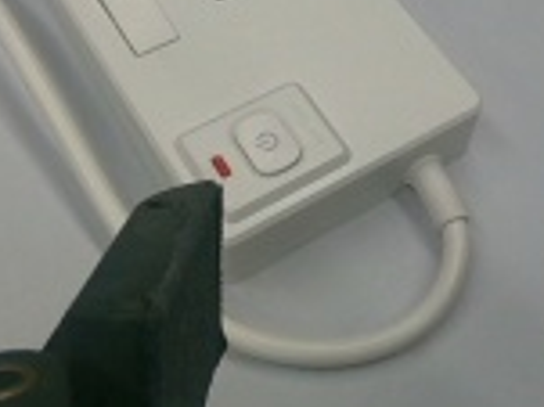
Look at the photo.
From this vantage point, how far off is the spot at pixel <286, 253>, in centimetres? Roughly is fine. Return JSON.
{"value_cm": 22}
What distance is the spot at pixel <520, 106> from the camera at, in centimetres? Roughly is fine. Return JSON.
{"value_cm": 24}
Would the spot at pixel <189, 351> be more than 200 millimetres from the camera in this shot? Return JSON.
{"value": false}
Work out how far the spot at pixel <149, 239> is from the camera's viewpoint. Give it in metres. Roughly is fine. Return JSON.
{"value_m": 0.09}
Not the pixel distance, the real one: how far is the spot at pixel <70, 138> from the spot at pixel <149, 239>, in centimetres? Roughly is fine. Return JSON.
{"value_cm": 13}
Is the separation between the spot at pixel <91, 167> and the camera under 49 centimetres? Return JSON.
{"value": true}
